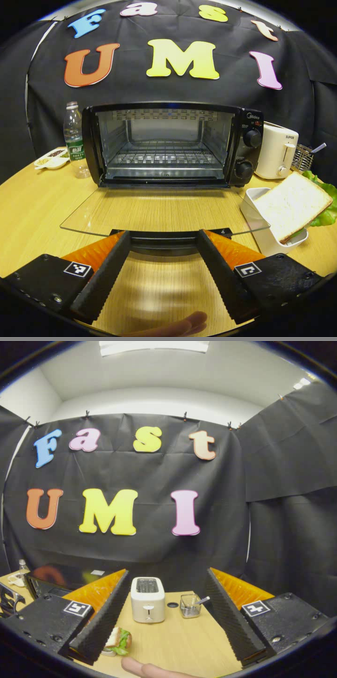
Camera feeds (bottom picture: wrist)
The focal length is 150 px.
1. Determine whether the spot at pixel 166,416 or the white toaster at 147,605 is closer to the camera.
The white toaster at 147,605
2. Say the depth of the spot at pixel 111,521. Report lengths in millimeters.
861 mm
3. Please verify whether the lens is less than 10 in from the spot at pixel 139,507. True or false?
False
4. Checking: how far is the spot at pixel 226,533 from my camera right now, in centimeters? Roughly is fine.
92 cm
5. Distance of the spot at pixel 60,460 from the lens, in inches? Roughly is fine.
32 in
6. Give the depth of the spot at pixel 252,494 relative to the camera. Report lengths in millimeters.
898 mm
